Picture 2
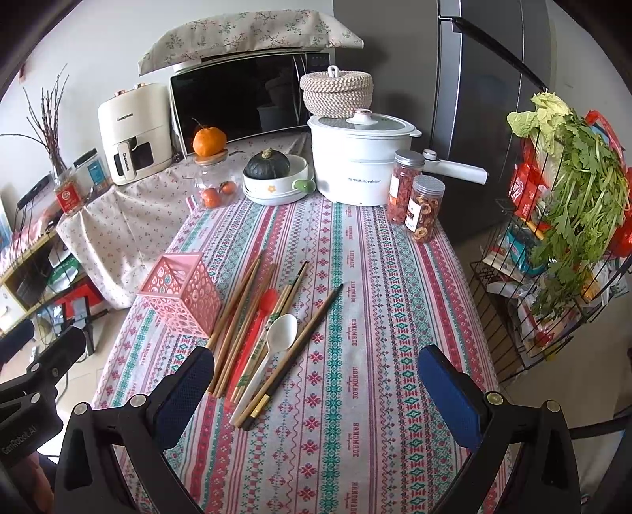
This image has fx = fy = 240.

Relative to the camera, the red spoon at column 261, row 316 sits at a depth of 33 cm.
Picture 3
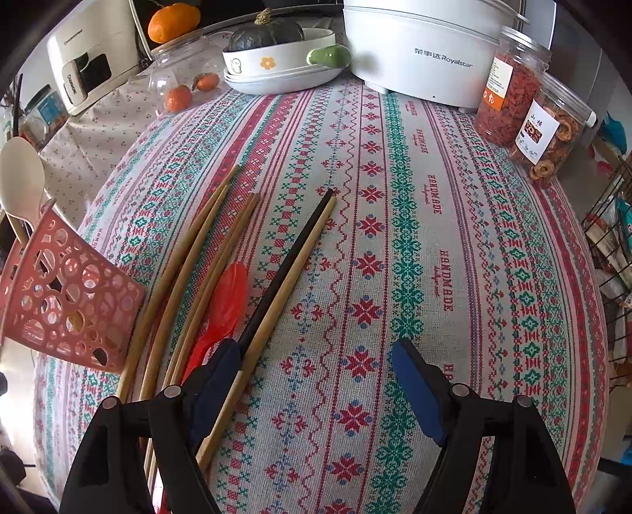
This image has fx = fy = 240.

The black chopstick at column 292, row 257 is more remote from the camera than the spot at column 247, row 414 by 4 cm.
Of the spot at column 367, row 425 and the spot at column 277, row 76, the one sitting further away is the spot at column 277, row 76.
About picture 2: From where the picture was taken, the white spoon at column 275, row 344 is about 30 cm away.
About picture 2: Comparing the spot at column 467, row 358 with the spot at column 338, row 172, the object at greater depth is the spot at column 338, row 172.
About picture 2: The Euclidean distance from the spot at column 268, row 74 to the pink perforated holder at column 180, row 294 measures 61 cm.
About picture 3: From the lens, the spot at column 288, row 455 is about 10 cm away.
